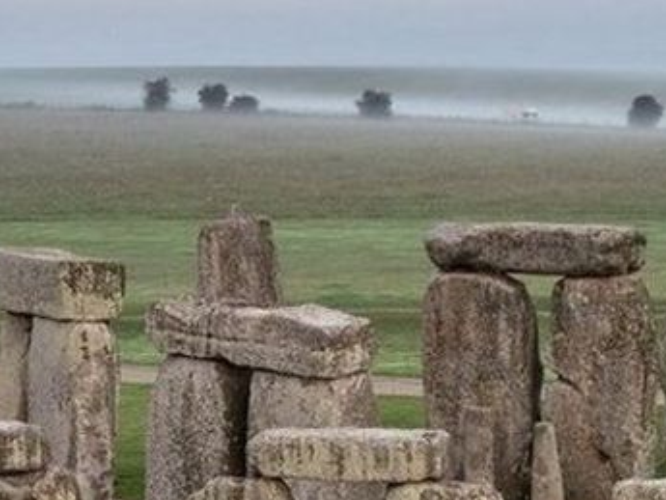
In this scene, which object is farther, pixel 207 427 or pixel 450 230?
pixel 450 230

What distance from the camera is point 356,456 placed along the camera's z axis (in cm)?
1582

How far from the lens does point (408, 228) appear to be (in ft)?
242

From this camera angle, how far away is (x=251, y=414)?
19.3m

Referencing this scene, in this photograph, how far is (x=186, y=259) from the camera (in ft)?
200

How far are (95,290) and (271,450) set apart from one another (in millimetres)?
5823

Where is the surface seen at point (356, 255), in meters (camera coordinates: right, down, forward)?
(0.62, 0.15, 60.92)

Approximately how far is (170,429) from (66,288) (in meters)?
2.00

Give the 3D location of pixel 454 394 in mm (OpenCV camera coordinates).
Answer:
(1322, 1574, 24956)

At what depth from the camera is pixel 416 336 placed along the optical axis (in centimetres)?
4089

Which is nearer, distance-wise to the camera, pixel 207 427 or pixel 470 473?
pixel 207 427

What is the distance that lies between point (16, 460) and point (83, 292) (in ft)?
16.7

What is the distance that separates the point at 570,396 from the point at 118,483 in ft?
18.3

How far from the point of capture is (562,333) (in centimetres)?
2525

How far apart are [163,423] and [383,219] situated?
195 ft

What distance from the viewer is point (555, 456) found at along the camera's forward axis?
24489 mm

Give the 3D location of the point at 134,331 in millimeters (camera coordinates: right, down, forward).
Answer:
(-3686, 1509, 42925)

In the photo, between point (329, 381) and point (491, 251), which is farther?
point (491, 251)

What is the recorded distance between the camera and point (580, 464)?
82.4 ft

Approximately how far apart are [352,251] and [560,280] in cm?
3705

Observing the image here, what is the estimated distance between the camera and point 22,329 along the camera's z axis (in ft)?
74.3
